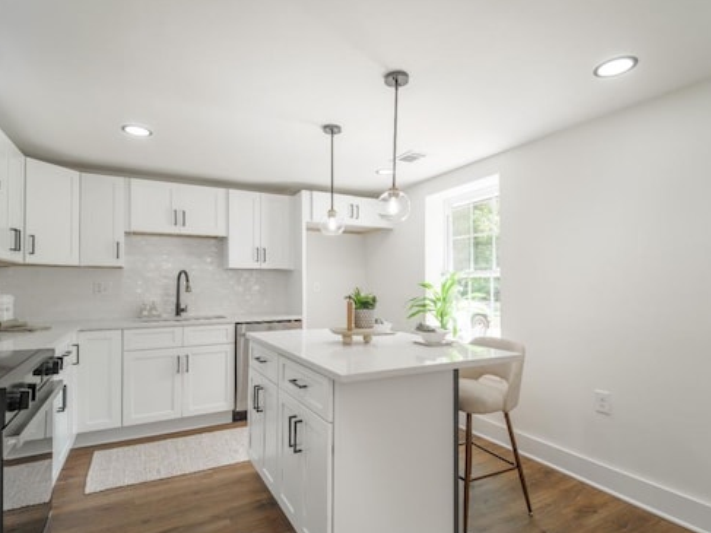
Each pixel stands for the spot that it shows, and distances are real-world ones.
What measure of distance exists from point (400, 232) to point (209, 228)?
1986 millimetres

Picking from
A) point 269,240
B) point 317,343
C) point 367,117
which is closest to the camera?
point 317,343

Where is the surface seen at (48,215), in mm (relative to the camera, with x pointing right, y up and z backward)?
(-2405, 396, -3129)

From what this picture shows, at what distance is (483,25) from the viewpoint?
1674 millimetres

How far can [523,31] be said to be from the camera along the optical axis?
5.60 ft

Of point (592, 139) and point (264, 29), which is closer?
point (264, 29)

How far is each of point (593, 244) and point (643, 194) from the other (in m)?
0.40

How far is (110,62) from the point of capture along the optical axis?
194 cm

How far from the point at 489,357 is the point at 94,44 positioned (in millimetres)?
2269

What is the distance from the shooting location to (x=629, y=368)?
2.33 m

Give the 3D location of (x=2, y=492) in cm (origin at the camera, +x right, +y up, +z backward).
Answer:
(-111, -71, -123)

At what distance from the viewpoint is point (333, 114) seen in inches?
99.4

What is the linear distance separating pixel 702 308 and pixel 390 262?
285cm

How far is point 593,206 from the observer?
257 centimetres

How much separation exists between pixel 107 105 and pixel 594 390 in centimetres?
350

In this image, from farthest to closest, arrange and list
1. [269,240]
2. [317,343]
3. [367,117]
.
[269,240]
[367,117]
[317,343]

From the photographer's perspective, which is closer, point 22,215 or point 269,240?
point 22,215

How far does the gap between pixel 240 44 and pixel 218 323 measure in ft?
8.00

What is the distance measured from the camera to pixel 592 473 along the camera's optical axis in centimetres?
246

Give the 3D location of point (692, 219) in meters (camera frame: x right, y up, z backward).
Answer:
(1.79, 0.24, -2.10)

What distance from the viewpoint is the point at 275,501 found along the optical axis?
2.28 meters

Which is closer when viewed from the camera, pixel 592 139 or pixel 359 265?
pixel 592 139

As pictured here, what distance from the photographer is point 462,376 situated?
8.45 feet
